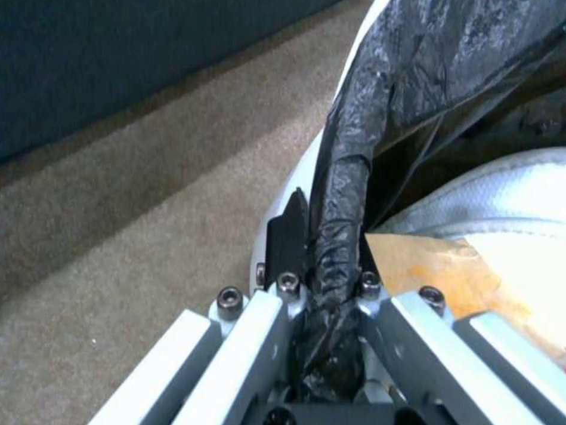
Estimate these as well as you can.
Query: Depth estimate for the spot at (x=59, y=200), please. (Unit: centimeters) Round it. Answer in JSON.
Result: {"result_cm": 40}
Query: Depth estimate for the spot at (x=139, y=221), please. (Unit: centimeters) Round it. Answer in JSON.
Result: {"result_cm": 41}
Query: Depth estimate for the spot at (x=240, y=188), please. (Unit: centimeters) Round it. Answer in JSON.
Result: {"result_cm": 47}
